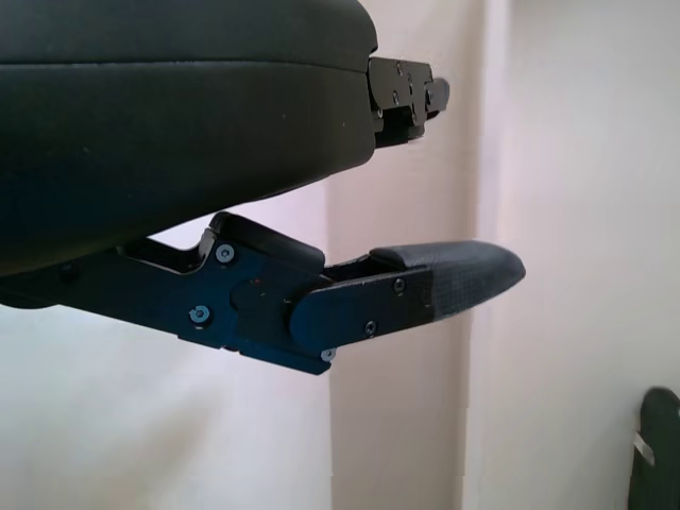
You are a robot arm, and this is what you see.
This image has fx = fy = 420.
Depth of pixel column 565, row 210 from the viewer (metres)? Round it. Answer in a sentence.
Pixel column 565, row 210 has a depth from the camera of 0.50 m.
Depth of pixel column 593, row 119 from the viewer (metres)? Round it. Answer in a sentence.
Pixel column 593, row 119 has a depth from the camera of 0.48 m.
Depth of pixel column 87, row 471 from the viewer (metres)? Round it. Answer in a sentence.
Pixel column 87, row 471 has a depth from the camera of 0.20 m.
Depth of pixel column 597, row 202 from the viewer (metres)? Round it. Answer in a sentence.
Pixel column 597, row 202 has a depth from the camera of 0.49 m.
